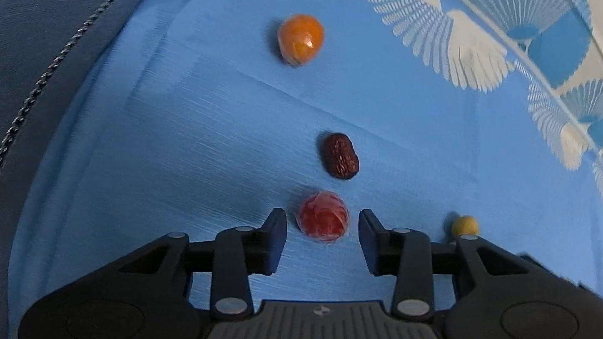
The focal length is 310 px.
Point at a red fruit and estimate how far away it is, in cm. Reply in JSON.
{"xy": [322, 211], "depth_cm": 18.8}
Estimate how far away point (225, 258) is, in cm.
8.1
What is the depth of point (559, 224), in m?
0.351
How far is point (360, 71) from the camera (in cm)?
28.1
